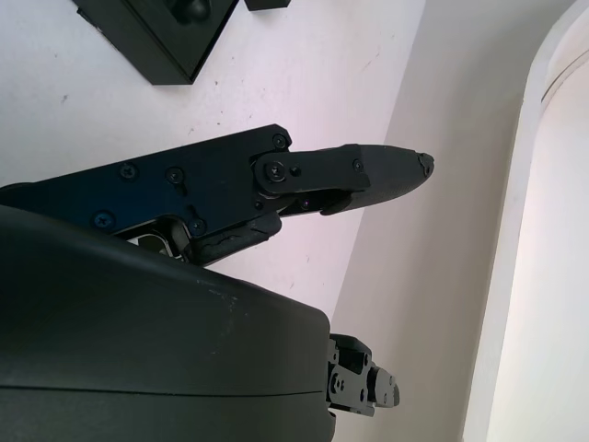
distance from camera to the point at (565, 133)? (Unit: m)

~0.816 m.

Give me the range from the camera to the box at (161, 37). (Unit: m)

~0.207 m.

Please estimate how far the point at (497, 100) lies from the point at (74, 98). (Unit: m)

~0.915 m.

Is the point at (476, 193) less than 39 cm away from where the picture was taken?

No.

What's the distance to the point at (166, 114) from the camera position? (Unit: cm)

~26.4 cm.

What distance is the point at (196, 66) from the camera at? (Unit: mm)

~232 mm.

